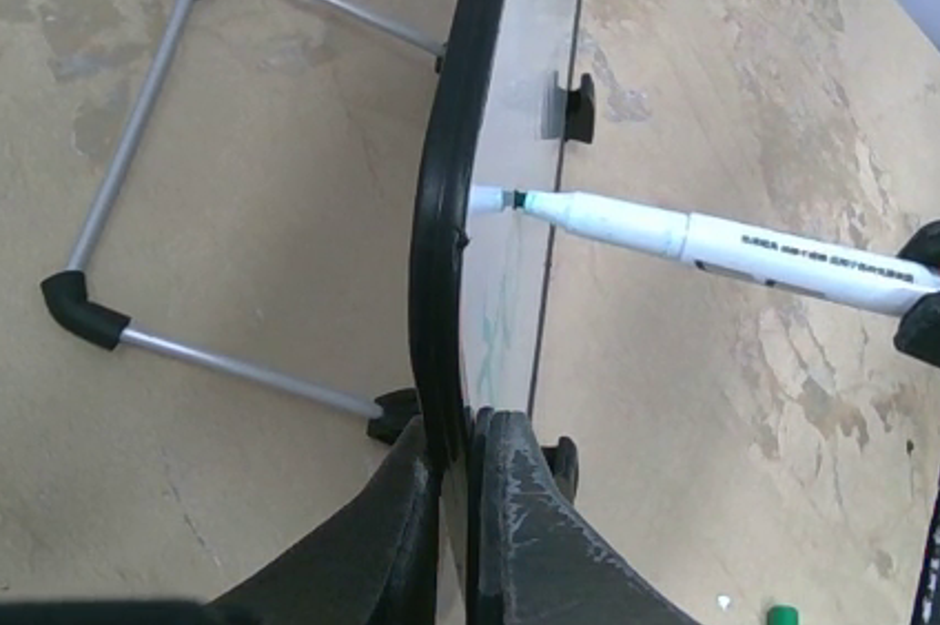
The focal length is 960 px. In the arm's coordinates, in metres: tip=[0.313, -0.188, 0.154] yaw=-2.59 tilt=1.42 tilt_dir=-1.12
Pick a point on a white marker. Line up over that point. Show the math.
White marker: at (874, 282)
Where the gripper would land: (199, 615)
Error right in the picture ~ 0.059 m
Error up in the picture ~ 0.029 m
Picture right, in the arm's axes = (cos(yaw), sin(yaw)) = (cos(-2.59), sin(-2.59)) = (-0.852, -0.524)
Picture up, in the arm's axes = (-sin(yaw), cos(yaw)) = (0.524, -0.852)
Move = error right * picture right + error up * picture up = 0.059 * (-0.852, -0.524) + 0.029 * (0.524, -0.852) = (-0.035, -0.056) m
Target = tip + move = (0.313, -0.188) + (-0.035, -0.056) = (0.278, -0.244) m
Distance to move = sqrt((-0.035)**2 + (-0.056)**2) = 0.066 m
Lined up before moving (within 0.02 m)? 0.066 >= 0.02, so no
